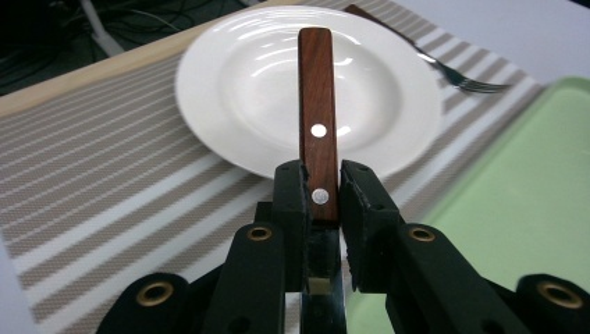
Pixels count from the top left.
**Say the depth of the brown wooden handle at column 317, row 105. Use m. A rough figure will do. Reply in plain English.**
Around 0.11 metres.

**More than 0.1 metres between the camera and the white plate at column 251, row 89? (yes/no)**
yes

**Report the depth value at point column 554, row 263. Use m. A rough figure will do. Reply in plain English.**
Somewhere near 0.21 metres.

**Estimate the camera's range to point column 558, row 35. Use m. A rough figure will do. Reply in plain English.**
0.37 metres or so.

**Estimate the camera's range to point column 309, row 284. Use m. A rough figure will do. Reply in plain English.**
0.08 metres.

**If I'm looking through this camera, how far away is point column 213, row 256? Use m. A rough figure will do. Reply in plain English.**
The depth is 0.19 metres.

**Is point column 365, row 188 located more distant from the camera compared to point column 568, row 144? (yes/no)**
no

